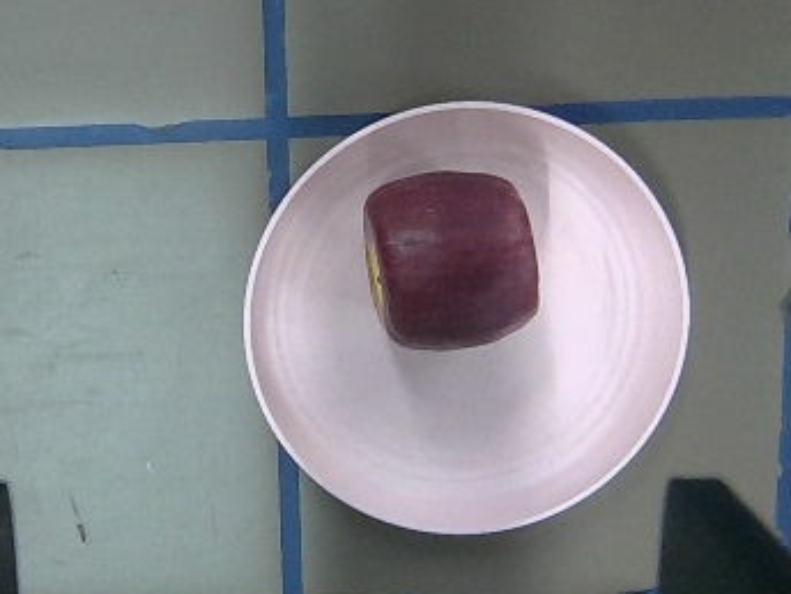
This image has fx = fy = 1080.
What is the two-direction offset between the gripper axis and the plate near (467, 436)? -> To line the gripper up with the plate near (467, 436) in its own frame, it should move 7.9 cm to the right and 11.7 cm down.
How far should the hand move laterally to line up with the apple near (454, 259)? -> Measured sideways from the fingers, the position of the apple near (454, 259) is 5.6 cm to the right.
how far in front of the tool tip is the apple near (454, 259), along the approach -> Only counting the approach direction, the apple near (454, 259) is forward of the fingertip plane by 24.8 cm.
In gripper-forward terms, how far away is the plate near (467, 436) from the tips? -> The forward distance from the fingertips along the approach axis to the plate near (467, 436) is 32.5 cm.
